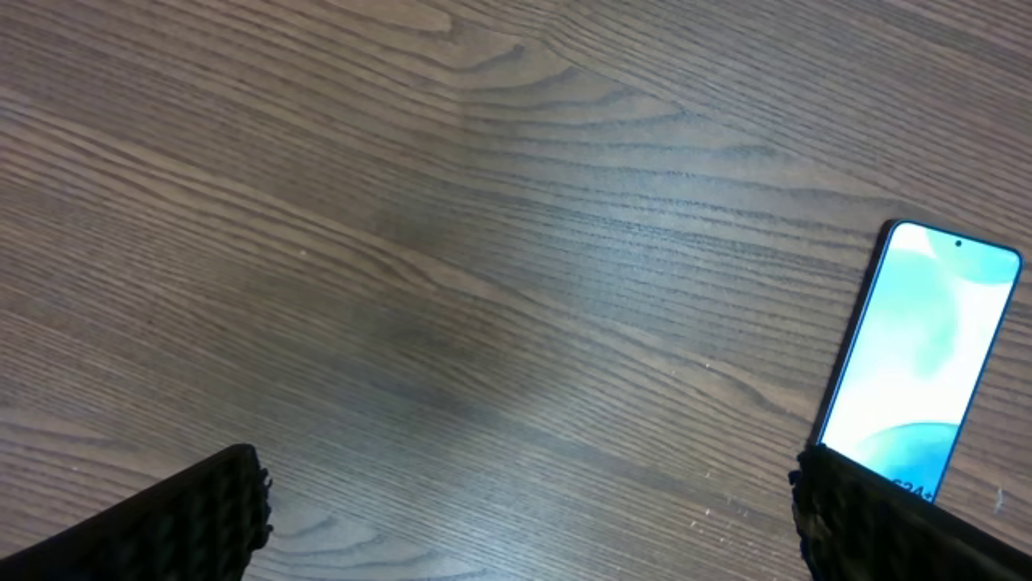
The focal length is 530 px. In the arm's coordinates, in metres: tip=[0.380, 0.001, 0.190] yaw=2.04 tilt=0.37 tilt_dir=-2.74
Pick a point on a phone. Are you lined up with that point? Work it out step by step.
Phone: pixel (940, 283)
Spot straight below the gripper: (505, 322)
Offset right in the image ≈ 0.236 m
Offset up in the image ≈ 0.024 m
Image right, in the arm's axes = (cos(yaw), sin(yaw)) = (cos(2.04), sin(2.04)) = (-0.452, 0.892)
Image up, in the arm's axes = (-sin(yaw), cos(yaw)) = (-0.892, -0.452)
Move = offset right × image right + offset up × image up = 0.236 × (-0.452, 0.892) + 0.024 × (-0.892, -0.452) = (-0.128, 0.200) m
New position = tip + move = (0.380, 0.001) + (-0.128, 0.200) = (0.252, 0.201) m
Distance to move = √((-0.128)² + 0.200²) = 0.237 m
Lined up (within 0.02 m)? 0.237 ≥ 0.02, so no
